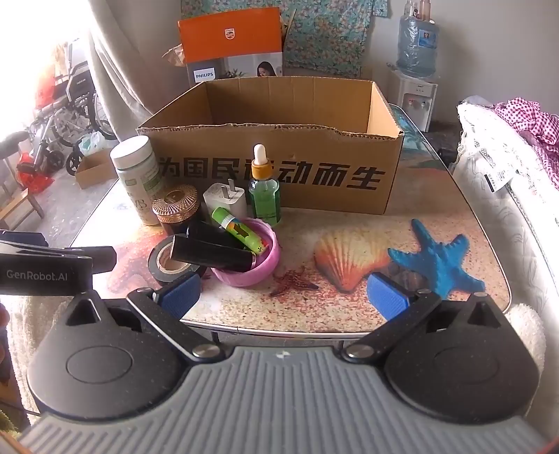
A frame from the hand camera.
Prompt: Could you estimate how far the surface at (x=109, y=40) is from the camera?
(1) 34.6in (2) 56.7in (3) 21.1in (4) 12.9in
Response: (1)

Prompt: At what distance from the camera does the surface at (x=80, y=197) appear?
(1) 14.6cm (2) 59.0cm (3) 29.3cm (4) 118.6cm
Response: (4)

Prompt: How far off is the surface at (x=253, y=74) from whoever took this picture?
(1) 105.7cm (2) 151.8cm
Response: (1)

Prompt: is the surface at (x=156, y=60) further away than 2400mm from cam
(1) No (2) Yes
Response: (1)

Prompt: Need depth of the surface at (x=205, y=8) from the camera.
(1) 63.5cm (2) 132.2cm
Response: (2)

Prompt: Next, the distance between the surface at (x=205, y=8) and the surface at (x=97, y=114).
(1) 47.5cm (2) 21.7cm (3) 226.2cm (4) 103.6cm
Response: (4)

